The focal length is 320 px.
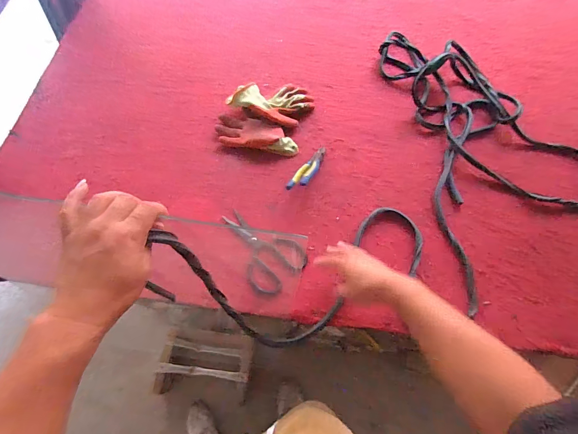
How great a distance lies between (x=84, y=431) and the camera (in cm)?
125.9

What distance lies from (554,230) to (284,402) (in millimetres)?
1147

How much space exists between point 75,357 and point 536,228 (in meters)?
0.921

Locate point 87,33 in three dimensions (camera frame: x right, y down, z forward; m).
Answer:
(-0.628, -0.571, 1.001)

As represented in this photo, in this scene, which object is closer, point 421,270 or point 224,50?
point 421,270

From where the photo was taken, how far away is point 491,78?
3.443 feet

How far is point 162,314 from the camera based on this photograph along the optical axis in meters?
1.455

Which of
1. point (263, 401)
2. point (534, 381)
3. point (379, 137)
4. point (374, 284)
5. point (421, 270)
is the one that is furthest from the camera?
point (263, 401)

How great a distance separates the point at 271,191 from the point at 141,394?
116.5cm

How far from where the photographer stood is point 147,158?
0.824 metres

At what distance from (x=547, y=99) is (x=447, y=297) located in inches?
28.78

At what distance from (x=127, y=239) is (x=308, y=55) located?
88.7 centimetres

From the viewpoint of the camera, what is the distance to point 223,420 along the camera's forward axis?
1289mm

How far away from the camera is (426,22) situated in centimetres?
108.1

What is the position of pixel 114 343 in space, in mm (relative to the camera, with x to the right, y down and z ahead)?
(-737, 534, 1357)

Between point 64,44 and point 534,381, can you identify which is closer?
point 534,381

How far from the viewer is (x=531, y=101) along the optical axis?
0.997 meters

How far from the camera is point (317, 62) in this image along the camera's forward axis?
100.6 centimetres

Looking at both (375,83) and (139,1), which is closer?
(375,83)

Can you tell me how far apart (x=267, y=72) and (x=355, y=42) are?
318 millimetres

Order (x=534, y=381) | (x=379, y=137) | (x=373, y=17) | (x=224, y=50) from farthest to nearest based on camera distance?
1. (x=373, y=17)
2. (x=224, y=50)
3. (x=379, y=137)
4. (x=534, y=381)

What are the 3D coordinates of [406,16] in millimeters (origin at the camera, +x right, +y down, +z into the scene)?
(397, -679, 1088)

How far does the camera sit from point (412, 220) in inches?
29.97
